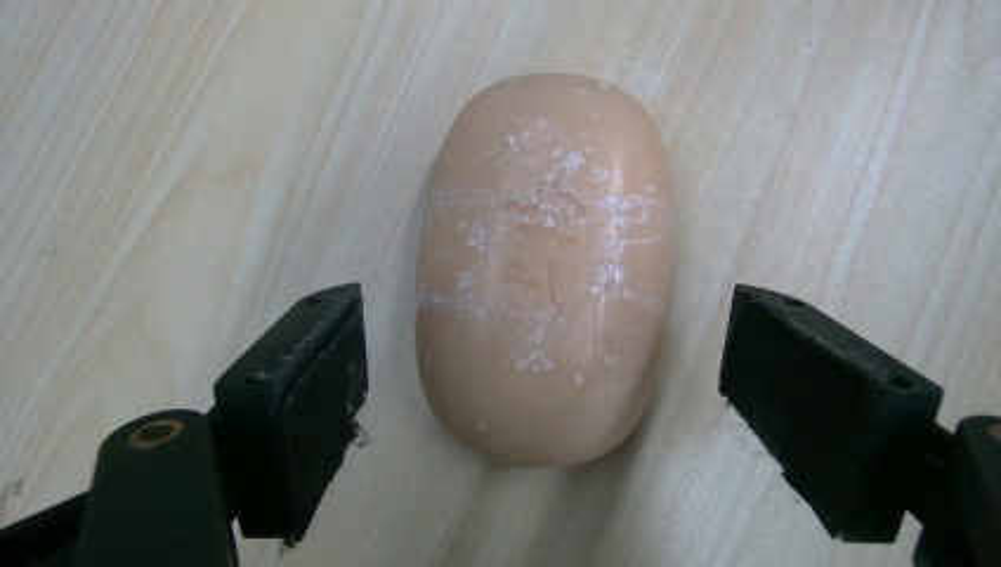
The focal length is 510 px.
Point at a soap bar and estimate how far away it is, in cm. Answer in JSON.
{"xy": [541, 265], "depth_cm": 11.0}
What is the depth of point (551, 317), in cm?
10.8
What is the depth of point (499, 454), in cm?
11.4
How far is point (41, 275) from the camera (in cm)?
15.1
